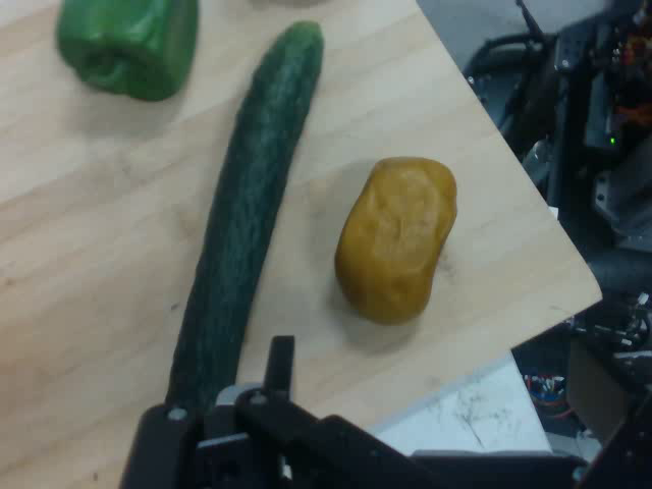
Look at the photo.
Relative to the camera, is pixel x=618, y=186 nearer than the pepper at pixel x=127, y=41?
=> no
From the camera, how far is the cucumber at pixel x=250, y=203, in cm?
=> That's 32.4 cm.
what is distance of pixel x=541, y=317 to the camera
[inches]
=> Pixel x=541, y=317 sits about 13.7 in away.
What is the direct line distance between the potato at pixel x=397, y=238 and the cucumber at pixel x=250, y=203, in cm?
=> Roughly 8.0 cm.
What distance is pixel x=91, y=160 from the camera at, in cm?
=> 37.5 cm.
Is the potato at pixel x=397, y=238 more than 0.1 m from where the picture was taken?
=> yes
